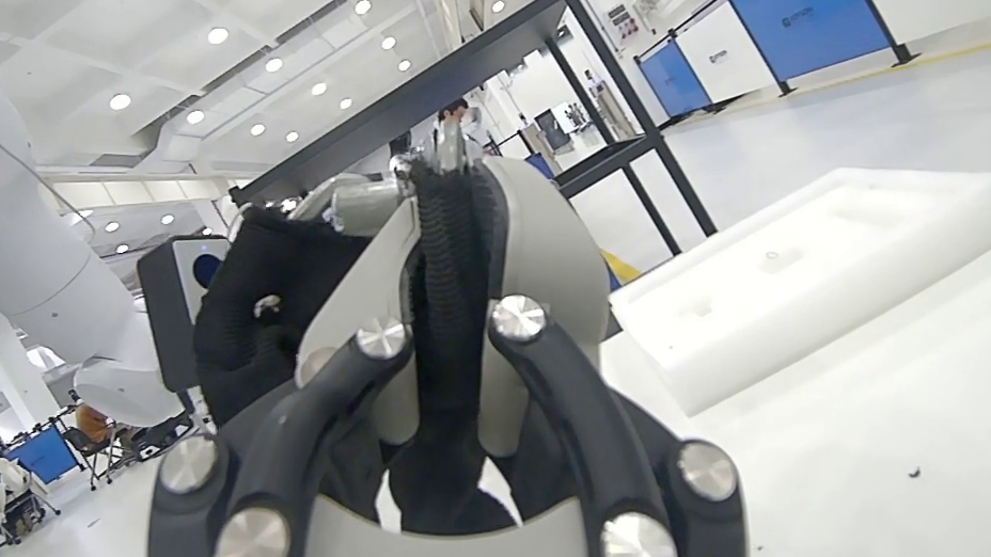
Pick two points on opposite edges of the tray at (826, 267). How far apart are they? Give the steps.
True size: about 30.5 cm
Opposite edges: (645, 359), (986, 173)
Apparent size = sqrt((986 - 645)^2 + (359 - 173)^2) = 388 px
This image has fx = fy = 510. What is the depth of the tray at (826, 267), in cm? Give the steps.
Distance from the camera = focal length * true size / apparent size = 510 * 30.5 / 388 = 40.1 cm
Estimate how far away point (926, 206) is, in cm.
38.0
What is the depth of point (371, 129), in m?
1.107
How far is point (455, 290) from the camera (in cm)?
14.3
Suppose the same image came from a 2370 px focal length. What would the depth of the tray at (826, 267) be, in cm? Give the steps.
Distance from the camera = focal length * true size / apparent size = 2370 * 30.5 / 388 = 186.3 cm
